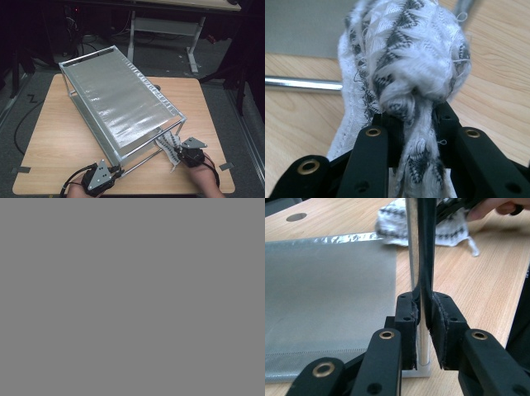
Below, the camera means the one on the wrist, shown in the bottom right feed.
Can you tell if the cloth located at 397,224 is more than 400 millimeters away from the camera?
no
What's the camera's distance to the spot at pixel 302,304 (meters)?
0.239 meters
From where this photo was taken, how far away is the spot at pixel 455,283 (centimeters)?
23.3 centimeters
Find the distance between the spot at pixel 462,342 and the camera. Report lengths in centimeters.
7.2 centimeters
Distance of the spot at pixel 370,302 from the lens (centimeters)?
22.7 centimeters
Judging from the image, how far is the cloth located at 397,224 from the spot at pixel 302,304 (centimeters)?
19.2 centimeters
